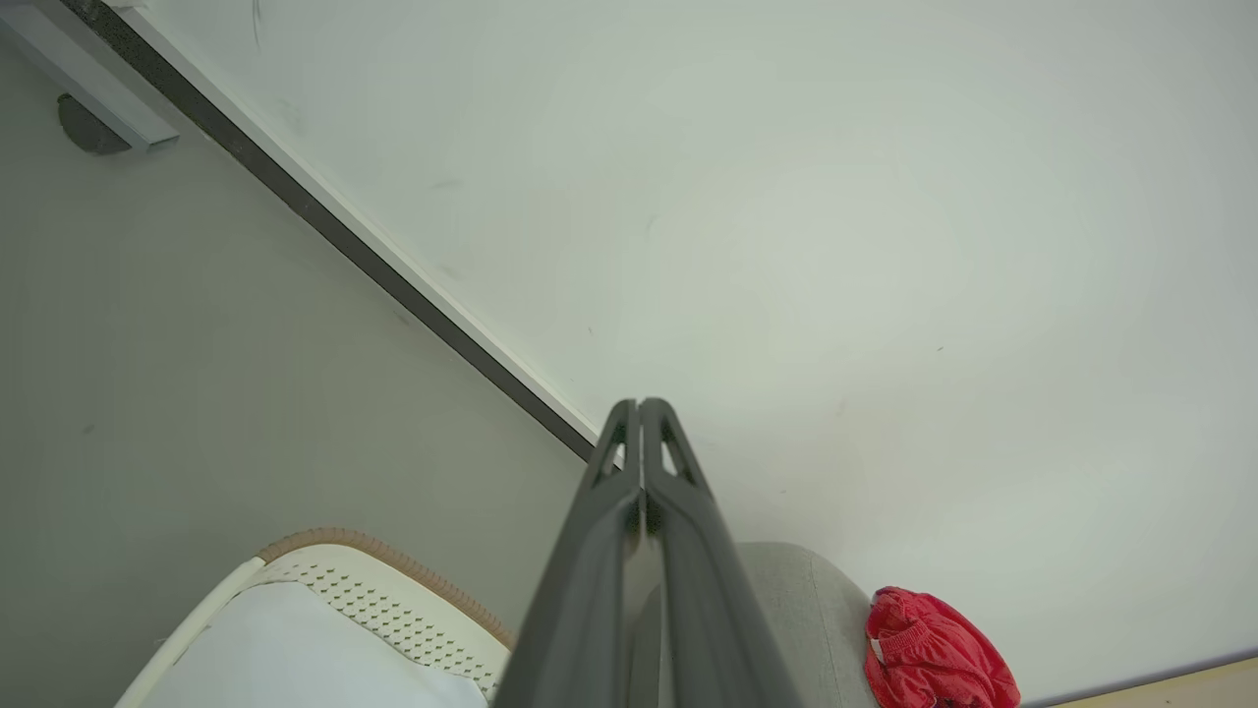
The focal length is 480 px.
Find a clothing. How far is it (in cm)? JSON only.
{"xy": [932, 660], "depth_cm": 50.8}
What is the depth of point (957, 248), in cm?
61.2
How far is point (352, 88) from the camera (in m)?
0.561
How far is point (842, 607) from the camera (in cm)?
59.8
